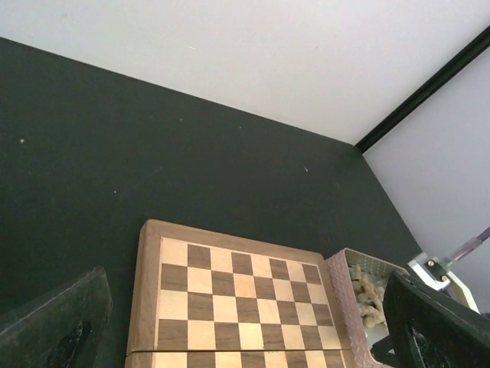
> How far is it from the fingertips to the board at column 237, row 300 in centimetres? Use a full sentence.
The Euclidean distance from the gripper fingertips to the board at column 237, row 300 is 27.9 centimetres.
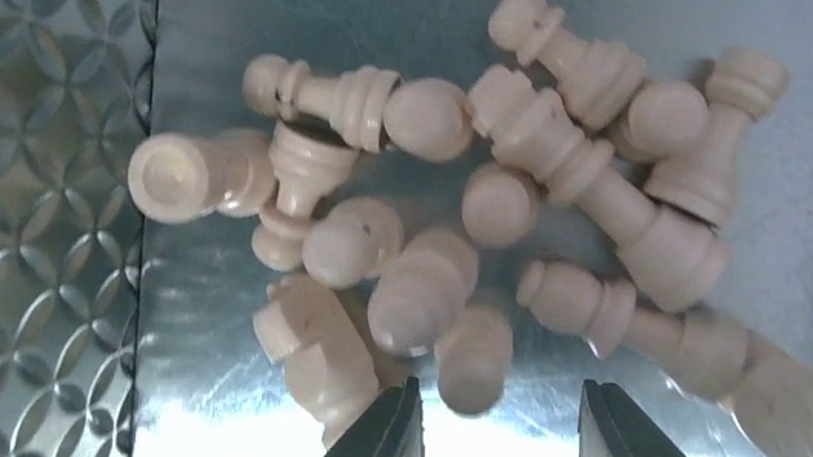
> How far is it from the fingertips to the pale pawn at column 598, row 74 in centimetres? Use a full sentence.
The Euclidean distance from the gripper fingertips to the pale pawn at column 598, row 74 is 5.9 centimetres.
